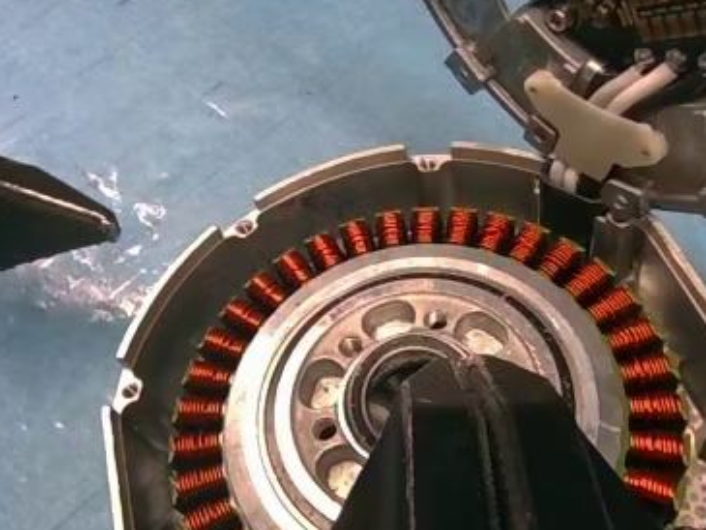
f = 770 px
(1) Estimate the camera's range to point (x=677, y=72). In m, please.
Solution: Around 0.10 meters.
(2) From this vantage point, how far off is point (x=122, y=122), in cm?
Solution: Around 21 centimeters.
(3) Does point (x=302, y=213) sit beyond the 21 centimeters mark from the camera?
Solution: Nope.
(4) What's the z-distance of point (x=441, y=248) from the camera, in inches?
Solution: Around 5 inches.
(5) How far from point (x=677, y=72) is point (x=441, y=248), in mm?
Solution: Around 45 millimeters.
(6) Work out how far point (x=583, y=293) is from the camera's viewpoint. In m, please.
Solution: Around 0.12 meters.
